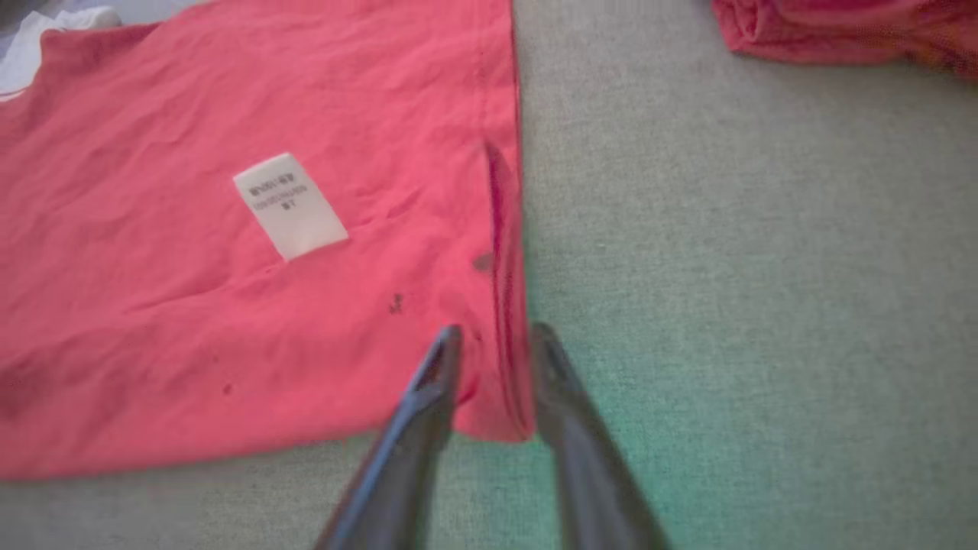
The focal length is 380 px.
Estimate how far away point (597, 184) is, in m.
0.14
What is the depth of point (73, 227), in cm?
17.1
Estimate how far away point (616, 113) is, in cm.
14.7
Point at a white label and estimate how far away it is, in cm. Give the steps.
Location: (289, 205)
Endpoints: (261, 163), (316, 247)
Size in pixels = √((316 − 261)² + (247 − 163)²) = 100 px
Actual size ≈ 3.2 cm
Distance from the camera = focal length × actual size / size in pixels = 380 × 3.2 / 100 = 12.2 cm
